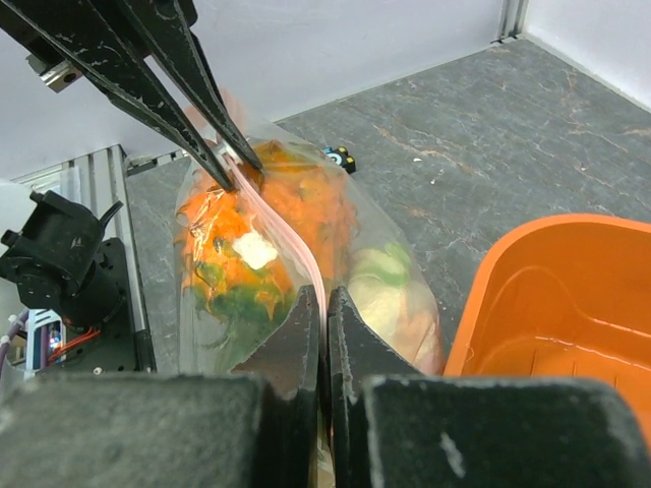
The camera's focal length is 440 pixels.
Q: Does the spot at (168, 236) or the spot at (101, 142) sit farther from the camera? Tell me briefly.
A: It would be the spot at (101, 142).
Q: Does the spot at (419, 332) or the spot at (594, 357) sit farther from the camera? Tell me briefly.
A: It would be the spot at (594, 357).
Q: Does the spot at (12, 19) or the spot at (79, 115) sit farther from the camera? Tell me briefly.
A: It would be the spot at (79, 115).
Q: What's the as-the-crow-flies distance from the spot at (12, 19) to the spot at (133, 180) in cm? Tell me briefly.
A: My estimate is 51.1 centimetres.
